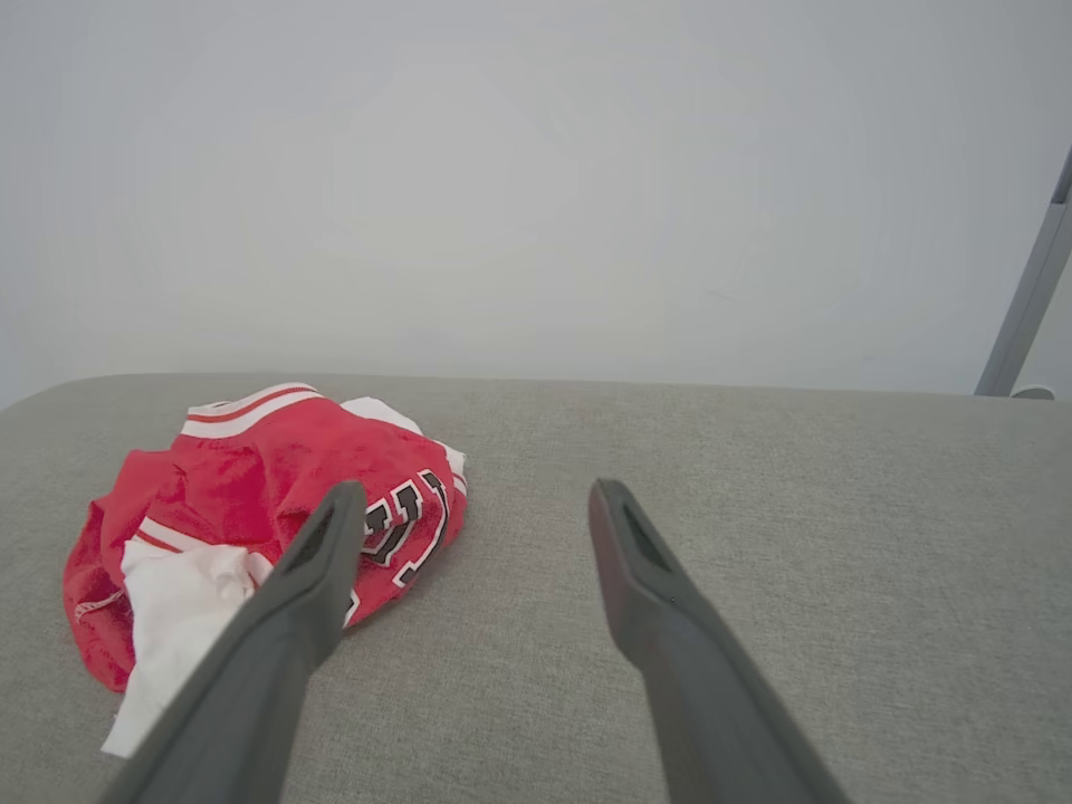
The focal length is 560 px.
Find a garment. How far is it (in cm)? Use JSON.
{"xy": [204, 509], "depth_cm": 27.2}
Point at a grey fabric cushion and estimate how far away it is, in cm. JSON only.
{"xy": [925, 539], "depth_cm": 26.8}
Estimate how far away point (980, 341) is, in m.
0.50
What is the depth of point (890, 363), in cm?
53.2
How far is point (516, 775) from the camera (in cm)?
20.5
